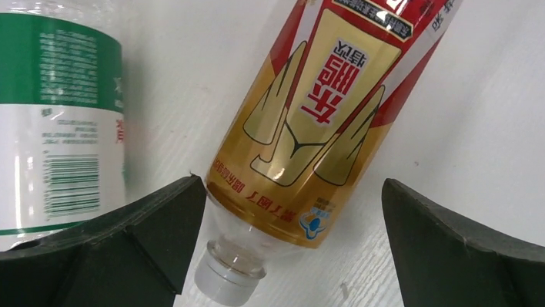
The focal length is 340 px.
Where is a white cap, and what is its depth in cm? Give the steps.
Position in the image: (224, 284)
Edges: (197, 266), (249, 296)
Span in the image = sqrt((249 - 197)**2 + (296 - 266)**2) = 60 px
Real span ~ 2.9 cm
Distance from the camera = focal length * real span / span in the image = 340 * 2.9 / 60 = 16.4 cm
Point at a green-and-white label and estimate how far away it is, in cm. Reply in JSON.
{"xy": [47, 95], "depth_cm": 14.0}
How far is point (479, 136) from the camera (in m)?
0.200
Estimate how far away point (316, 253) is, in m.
0.196
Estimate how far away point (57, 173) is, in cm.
14.1
